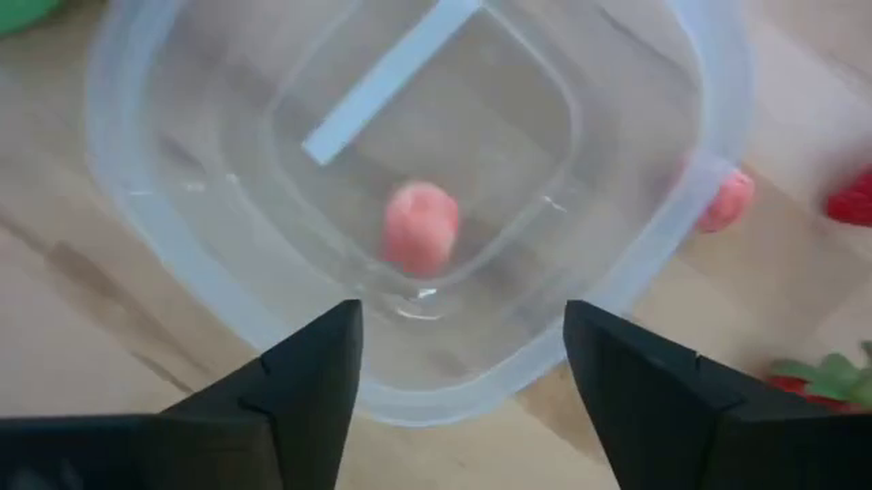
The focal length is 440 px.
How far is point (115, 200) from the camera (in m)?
0.185
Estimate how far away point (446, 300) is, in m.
0.182
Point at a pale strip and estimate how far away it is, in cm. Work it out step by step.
Position in the image: (388, 78)
Edges: (377, 60), (404, 86)
Size in pixels = √((404 − 377)² + (86 − 60)²) = 37 px
Actual size ≈ 1.4 cm
Depth = focal length × actual size / size in pixels = 440 × 1.4 / 37 = 16.6 cm
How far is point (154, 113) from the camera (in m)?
0.180
